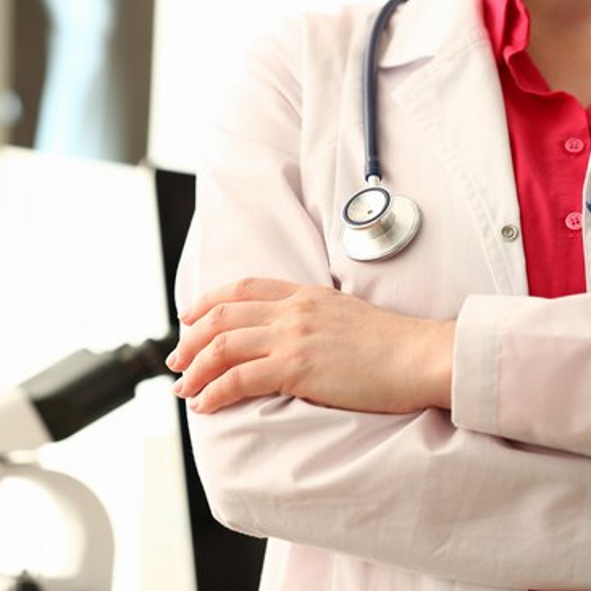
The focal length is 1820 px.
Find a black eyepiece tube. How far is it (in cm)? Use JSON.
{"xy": [94, 383], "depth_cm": 135.6}
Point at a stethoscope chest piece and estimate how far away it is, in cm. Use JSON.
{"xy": [378, 225], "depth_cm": 108.3}
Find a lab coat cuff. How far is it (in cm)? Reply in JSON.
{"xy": [477, 365], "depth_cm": 101.5}
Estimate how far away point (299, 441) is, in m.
1.049
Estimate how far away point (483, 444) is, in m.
1.016
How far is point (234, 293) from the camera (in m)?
1.094
